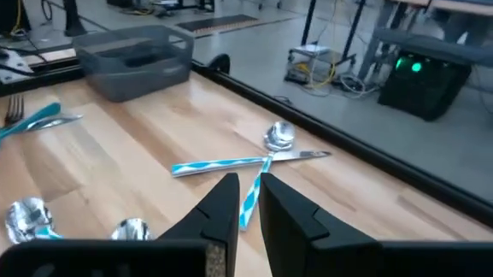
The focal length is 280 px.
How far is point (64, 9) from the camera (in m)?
3.318
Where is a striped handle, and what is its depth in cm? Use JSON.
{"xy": [197, 167], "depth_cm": 34.6}
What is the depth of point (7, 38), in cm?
301.1
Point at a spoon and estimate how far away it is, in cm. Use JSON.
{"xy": [279, 136], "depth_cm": 40.2}
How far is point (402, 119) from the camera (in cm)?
220.8
